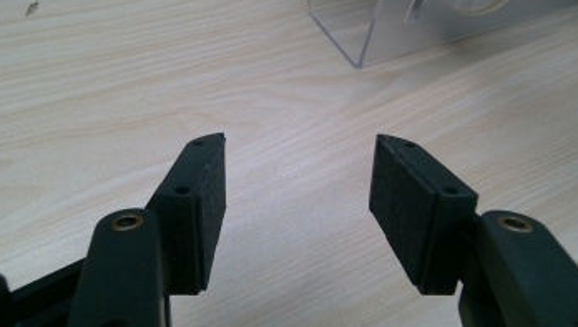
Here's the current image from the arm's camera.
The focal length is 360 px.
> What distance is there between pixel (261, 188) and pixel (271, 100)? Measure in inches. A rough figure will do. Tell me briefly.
As the crow flies, pixel (261, 188) to pixel (271, 100) is 2 in.
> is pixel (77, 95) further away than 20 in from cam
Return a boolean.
false
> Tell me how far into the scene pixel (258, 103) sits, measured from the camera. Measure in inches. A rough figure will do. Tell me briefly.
Pixel (258, 103) sits 8 in from the camera.
